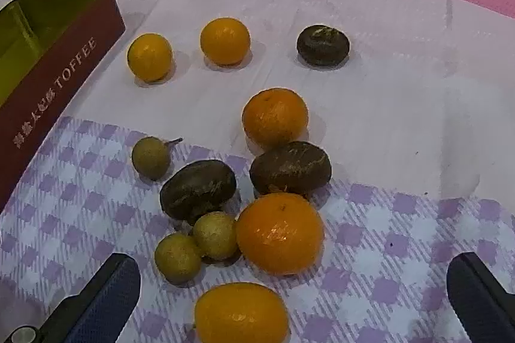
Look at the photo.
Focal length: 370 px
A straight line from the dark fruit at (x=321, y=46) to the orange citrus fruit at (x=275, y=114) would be 8 cm long.
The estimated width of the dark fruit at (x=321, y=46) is 4 cm.
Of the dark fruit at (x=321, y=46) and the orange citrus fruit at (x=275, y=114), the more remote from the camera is the dark fruit.
